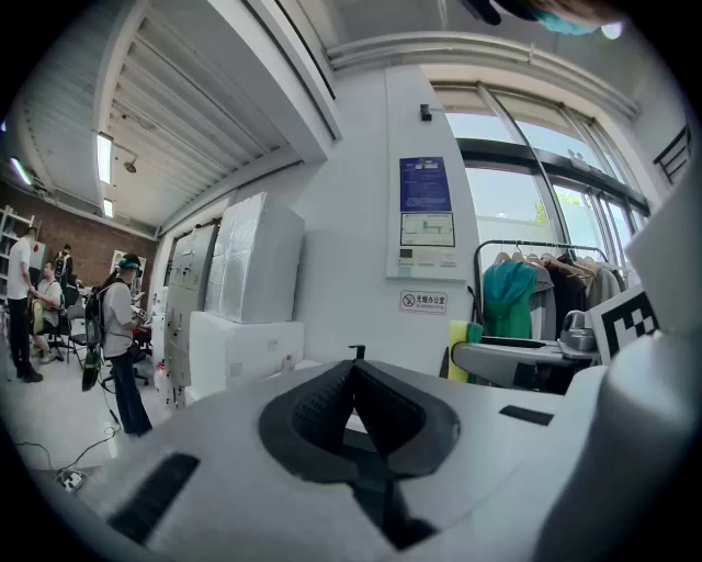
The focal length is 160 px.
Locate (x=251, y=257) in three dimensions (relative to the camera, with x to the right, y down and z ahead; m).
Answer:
(-0.465, -0.105, 0.707)

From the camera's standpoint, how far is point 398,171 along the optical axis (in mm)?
992

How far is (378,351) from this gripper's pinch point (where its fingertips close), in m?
0.83

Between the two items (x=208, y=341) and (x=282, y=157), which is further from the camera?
(x=282, y=157)

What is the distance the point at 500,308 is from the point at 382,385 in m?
0.88

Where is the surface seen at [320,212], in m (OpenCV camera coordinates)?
(-0.223, -0.502, 1.169)

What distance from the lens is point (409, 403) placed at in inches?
2.35

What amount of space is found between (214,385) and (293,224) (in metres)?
0.96

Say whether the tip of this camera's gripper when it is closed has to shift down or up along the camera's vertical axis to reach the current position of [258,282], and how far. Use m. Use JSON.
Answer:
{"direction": "up", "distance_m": 0.040}

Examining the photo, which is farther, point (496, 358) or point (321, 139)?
point (321, 139)

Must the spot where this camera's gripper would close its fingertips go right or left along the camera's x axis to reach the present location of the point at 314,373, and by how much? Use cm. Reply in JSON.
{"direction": "left", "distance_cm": 2.9}

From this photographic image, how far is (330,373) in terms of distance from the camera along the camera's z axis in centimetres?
9.0

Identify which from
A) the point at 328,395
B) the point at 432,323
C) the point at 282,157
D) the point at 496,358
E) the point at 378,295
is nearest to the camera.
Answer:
the point at 328,395

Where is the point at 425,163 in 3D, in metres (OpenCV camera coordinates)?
(0.508, -0.801, 0.941)

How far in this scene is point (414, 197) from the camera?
0.92 meters

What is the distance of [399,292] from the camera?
890mm

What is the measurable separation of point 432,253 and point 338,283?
0.57 m

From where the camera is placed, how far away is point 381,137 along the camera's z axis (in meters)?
1.14

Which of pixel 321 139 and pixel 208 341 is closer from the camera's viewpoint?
pixel 208 341

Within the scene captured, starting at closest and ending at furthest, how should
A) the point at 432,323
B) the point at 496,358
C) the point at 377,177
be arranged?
the point at 496,358 → the point at 432,323 → the point at 377,177

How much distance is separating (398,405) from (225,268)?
1001 mm

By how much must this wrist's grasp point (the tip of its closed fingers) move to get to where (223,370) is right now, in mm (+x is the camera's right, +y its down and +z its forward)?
(-515, 307, 403)

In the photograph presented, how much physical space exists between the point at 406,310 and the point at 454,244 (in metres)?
0.44

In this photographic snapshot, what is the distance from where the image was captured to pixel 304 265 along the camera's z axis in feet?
3.66

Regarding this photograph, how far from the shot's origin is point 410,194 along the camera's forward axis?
3.050 ft

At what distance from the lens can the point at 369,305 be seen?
3.049 feet

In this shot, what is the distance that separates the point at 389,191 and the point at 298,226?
635mm
